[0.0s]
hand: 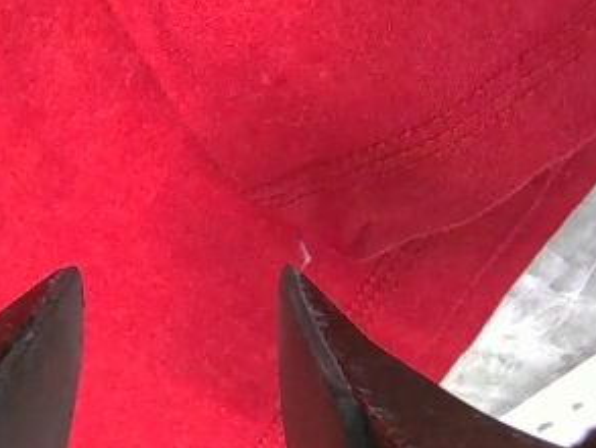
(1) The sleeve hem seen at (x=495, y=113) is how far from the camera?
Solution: roughly 6.6 inches
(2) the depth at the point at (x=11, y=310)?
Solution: roughly 4.7 inches
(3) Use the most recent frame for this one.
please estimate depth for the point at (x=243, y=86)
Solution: roughly 6.7 inches
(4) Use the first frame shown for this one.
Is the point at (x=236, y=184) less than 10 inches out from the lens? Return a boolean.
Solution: true
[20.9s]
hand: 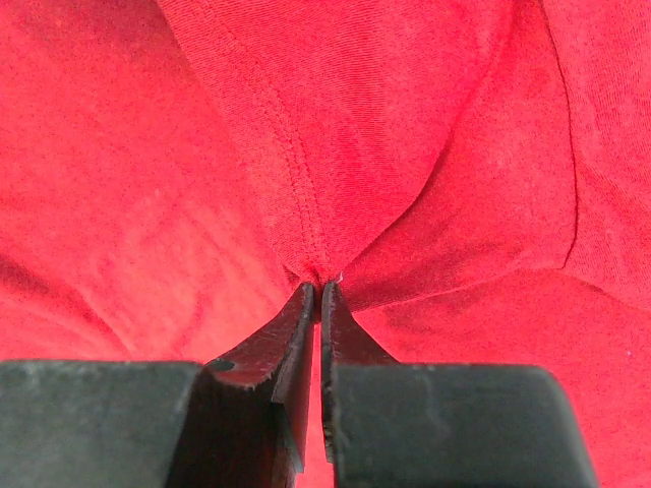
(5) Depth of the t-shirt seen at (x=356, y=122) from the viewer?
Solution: roughly 5.7 inches
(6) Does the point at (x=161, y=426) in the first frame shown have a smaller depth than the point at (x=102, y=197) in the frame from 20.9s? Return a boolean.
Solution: false
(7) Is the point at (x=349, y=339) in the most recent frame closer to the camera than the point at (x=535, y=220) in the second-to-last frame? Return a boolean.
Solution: true
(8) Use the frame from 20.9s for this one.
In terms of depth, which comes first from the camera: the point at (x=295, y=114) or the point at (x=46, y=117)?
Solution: the point at (x=295, y=114)
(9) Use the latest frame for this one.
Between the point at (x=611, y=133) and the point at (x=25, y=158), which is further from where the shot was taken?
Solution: the point at (x=25, y=158)
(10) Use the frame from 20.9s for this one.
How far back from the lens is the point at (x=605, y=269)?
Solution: roughly 6.2 inches
